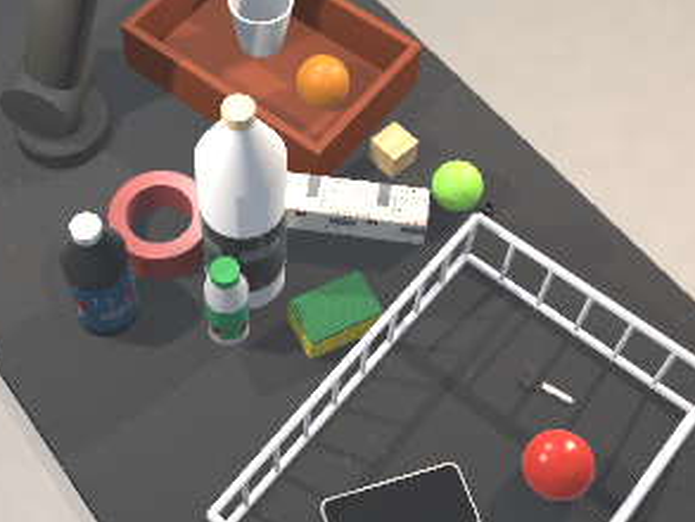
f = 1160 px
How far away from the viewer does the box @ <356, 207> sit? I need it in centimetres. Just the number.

130

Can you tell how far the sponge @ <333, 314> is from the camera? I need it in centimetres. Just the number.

123

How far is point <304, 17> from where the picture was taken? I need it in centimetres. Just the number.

146

